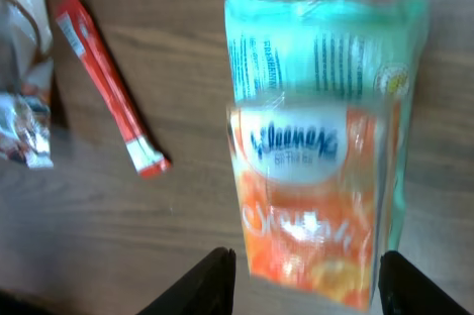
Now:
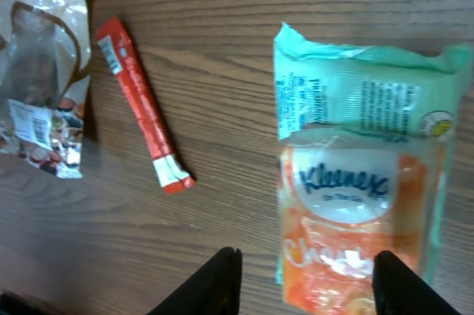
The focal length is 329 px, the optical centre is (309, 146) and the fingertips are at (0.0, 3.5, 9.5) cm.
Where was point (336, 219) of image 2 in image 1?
[290, 181]
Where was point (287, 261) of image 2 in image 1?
[247, 230]
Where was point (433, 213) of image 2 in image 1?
[389, 171]
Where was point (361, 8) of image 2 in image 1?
out of view
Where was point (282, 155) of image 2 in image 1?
[232, 120]
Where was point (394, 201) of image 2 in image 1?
[344, 158]
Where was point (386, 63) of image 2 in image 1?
[337, 15]
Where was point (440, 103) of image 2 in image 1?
[393, 57]
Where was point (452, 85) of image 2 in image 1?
[405, 36]
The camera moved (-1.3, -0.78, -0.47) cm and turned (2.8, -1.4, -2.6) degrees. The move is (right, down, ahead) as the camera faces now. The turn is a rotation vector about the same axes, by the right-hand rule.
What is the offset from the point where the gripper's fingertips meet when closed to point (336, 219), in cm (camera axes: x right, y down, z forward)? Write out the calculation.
Same point in image 1: (290, 181)
Lens distortion: small
Corrected for the turn = (290, 181) rotated by (-2.8, 1.4, 2.6) degrees = (296, 197)
Parallax in x = 296 - 336 = -40 px
Pixels from centre = 296 - 309 = -13 px
Depth = (focal length · move right - pixels from centre · move ahead) / parallax = (329 · (-1.3) - (-13) · (-0.47)) / (-40) = (-427.7 - 6.11) / (-40) = -433.81 / (-40) = 10.8 cm
Right of the camera = (x - centre x) · depth / focal length = (336 - 309) · 10.8 / 329 = 0.9 cm
Down from the camera = (y - centre y) · depth / focal length = (219 - 146) · 10.8 / 329 = 2.4 cm
From the fingertips = (right, down, depth) - fingertips = (0.9, 2.4, 10.8) - (0.0, 3.5, 9.5) = (0.9, -1.1, 1.3) cm
Is that point where the fingertips would close? no
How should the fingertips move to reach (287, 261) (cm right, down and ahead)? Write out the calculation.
Same point in image 1: (247, 230)
Lens distortion: small
Corrected for the turn = (247, 230) rotated by (-2.8, 1.4, 2.6) degrees = (250, 244)
Parallax in x = 250 - 287 = -37 px
Pixels from centre = 250 - 309 = -59 px
Depth = (focal length · move right - pixels from centre · move ahead) / parallax = (329 · (-1.3) - (-59) · (-0.47)) / (-37) = (-427.7 - 27.73) / (-37) = -455.43 / (-37) = 12.3 cm
Right of the camera = (x - centre x) · depth / focal length = (287 - 309) · 12.3 / 329 = -0.8 cm
Down from the camera = (y - centre y) · depth / focal length = (261 - 146) · 12.3 / 329 = 4.3 cm
From the fingertips = (right, down, depth) - fingertips = (-0.8, 4.3, 12.3) - (0.0, 3.5, 9.5) = (-0.8, 0.8, 2.8) cm
Is that point where the fingertips would close? no
